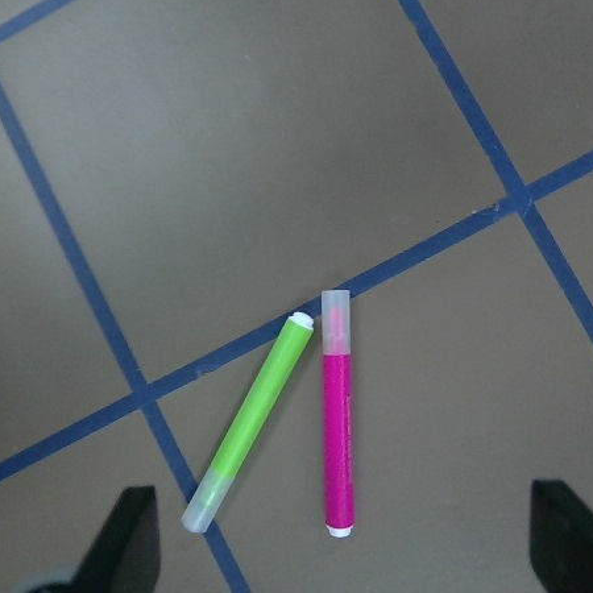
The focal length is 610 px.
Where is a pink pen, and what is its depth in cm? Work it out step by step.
Pixel: (335, 299)
Endpoints: (336, 290), (339, 536)
Span in pixels = √((339 - 336)² + (536 - 290)²) = 246 px
Actual span ≈ 13.3 cm
Depth = focal length × actual span / span in pixels = 610 × 13.3 / 246 = 33.0 cm
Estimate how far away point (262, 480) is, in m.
0.345
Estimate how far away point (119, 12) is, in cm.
36.6
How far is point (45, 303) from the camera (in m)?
0.363
